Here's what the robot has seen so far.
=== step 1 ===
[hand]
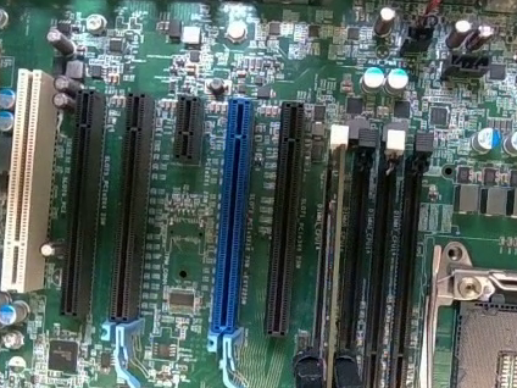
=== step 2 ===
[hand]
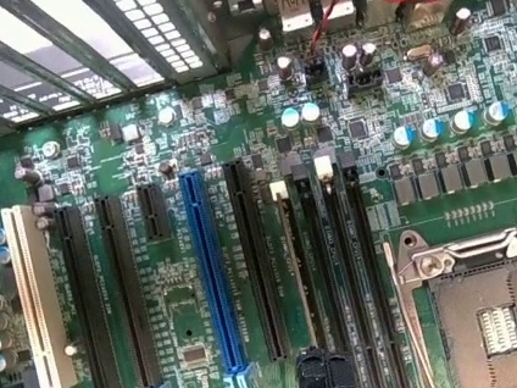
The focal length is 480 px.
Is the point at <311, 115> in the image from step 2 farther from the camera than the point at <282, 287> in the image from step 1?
Yes

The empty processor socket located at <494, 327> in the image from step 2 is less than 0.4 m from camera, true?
Yes

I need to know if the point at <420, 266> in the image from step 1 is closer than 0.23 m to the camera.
Yes

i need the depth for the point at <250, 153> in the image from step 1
0.192 m

